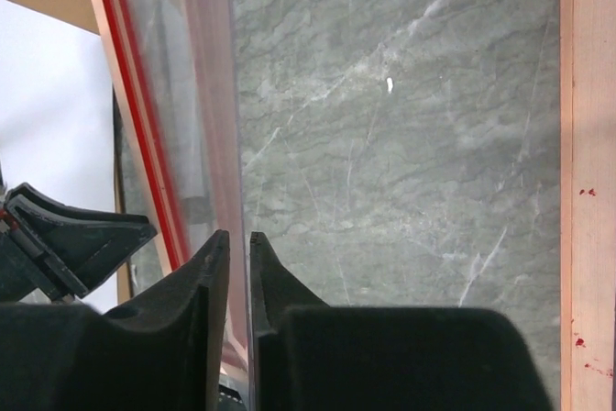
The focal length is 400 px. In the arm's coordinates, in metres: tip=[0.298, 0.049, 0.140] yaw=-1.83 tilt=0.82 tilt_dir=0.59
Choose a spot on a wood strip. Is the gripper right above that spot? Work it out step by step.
Wood strip: at (593, 20)
Where the gripper would land: (378, 159)
Error right in the image ≈ 0.085 m
Error up in the image ≈ 0.077 m
Image right, in the arm's axes = (cos(yaw), sin(yaw)) = (cos(-1.83), sin(-1.83)) = (-0.256, -0.967)
Image up, in the arm's axes = (-sin(yaw), cos(yaw)) = (0.967, -0.256)
Move = error right · image right + error up · image up = 0.085 · (-0.256, -0.967) + 0.077 · (0.967, -0.256) = (0.053, -0.102) m
New position = tip + move = (0.298, 0.049) + (0.053, -0.102) = (0.351, -0.053) m
Distance to move = √(0.053² + (-0.102)²) = 0.115 m
Lined up (within 0.02 m)? 0.115 ≥ 0.02, so no
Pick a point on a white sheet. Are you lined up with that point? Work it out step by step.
White sheet: at (45, 60)
Where the gripper would land: (378, 159)
Error right in the image ≈ -0.388 m
Error up in the image ≈ 0.046 m
Image right, in the arm's axes = (cos(yaw), sin(yaw)) = (cos(-1.83), sin(-1.83)) = (-0.256, -0.967)
Image up, in the arm's axes = (-sin(yaw), cos(yaw)) = (0.967, -0.256)
Move = error right · image right + error up · image up = -0.388 · (-0.256, -0.967) + 0.046 · (0.967, -0.256) = (0.144, 0.363) m
New position = tip + move = (0.298, 0.049) + (0.144, 0.363) = (0.442, 0.412) m
Distance to move = √(0.144² + 0.363²) = 0.391 m
Lined up (within 0.02 m)? 0.391 ≥ 0.02, so no
